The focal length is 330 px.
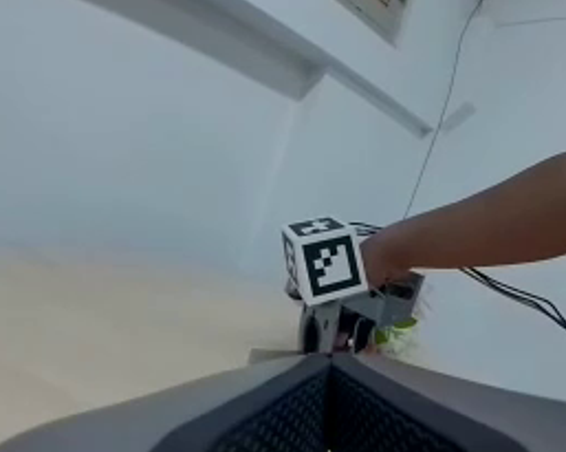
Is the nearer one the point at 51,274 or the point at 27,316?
the point at 27,316

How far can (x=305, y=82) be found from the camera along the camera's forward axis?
3.970ft

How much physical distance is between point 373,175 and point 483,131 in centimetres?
58.6

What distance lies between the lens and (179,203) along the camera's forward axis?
1.11 metres

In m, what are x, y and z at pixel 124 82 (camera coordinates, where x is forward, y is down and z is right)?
(0.909, -0.419, -0.489)

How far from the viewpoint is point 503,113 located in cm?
126.8

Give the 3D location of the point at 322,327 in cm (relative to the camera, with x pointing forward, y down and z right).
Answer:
(33.1, 10.3, 3.9)

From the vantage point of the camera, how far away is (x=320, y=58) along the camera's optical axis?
1105 millimetres

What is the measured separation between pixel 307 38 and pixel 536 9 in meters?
1.24

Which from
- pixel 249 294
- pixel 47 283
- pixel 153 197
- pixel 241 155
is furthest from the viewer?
pixel 241 155

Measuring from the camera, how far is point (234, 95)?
1.09m

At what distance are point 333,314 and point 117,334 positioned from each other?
31.5cm

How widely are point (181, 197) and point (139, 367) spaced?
781 mm

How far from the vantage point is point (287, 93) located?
3.907ft

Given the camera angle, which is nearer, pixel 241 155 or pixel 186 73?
pixel 186 73

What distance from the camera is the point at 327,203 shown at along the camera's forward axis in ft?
4.31

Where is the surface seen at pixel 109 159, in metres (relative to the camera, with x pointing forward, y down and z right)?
(0.957, -0.190, -0.535)

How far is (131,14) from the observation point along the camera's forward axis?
84.8 cm

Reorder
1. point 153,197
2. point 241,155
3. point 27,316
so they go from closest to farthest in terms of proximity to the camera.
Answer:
point 27,316, point 153,197, point 241,155

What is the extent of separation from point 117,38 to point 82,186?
0.45 metres

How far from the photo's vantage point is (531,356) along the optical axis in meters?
1.05

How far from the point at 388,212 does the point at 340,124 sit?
1.697 feet

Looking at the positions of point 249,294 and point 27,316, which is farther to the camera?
point 249,294
